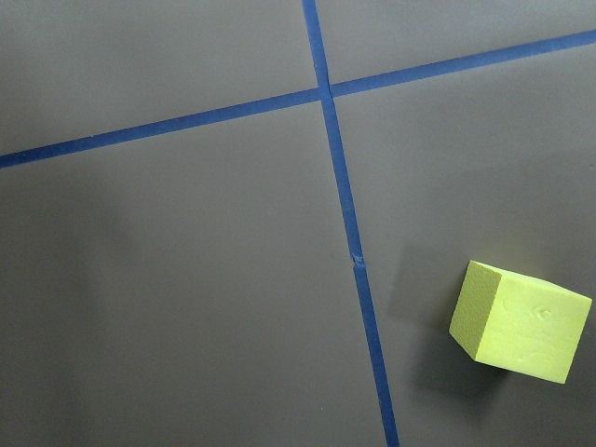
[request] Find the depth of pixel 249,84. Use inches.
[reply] 13.3
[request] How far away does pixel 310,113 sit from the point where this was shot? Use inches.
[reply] 13.3
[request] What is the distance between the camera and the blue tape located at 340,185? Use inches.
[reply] 13.4
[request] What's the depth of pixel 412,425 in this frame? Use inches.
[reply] 13.8
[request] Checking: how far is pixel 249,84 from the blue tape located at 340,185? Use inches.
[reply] 4.2
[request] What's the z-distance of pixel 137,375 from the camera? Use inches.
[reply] 14.1
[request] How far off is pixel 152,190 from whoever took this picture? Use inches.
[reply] 13.7
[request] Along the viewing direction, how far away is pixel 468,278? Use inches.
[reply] 13.0
